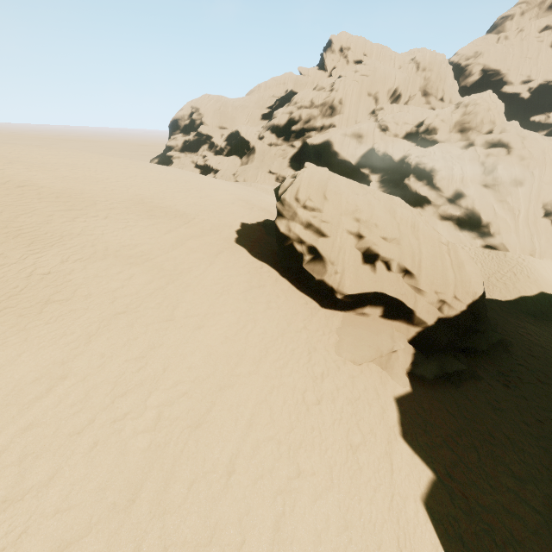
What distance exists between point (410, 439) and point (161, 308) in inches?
282

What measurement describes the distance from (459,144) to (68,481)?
1534 inches

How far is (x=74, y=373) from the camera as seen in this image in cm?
541

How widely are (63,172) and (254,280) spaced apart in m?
12.4

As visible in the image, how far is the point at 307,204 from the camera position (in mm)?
11008

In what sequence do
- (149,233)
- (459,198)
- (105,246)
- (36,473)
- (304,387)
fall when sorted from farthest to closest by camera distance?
(459,198), (149,233), (105,246), (304,387), (36,473)

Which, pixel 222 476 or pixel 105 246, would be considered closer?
pixel 222 476

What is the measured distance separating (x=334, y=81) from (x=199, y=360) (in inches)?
2172

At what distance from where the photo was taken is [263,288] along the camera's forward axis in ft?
33.9

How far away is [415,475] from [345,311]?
18.4ft

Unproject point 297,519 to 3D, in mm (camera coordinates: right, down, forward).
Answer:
(355, 4090, 4633)

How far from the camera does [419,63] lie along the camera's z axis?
1889 inches

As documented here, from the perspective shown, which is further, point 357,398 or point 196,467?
point 357,398

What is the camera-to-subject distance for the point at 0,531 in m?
3.54

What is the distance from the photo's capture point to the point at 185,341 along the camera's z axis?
22.5ft

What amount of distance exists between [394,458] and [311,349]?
3254 millimetres

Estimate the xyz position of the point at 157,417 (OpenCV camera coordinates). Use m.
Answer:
(-2.23, 2.67, 5.20)

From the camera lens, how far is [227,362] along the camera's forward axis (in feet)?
22.4

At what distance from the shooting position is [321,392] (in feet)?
23.2

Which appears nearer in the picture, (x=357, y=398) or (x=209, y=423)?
(x=209, y=423)

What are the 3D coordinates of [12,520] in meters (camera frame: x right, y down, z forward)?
(-3.48, 3.23, 3.64)

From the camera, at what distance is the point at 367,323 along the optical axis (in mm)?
10164

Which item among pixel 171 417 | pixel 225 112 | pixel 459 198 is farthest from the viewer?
pixel 225 112
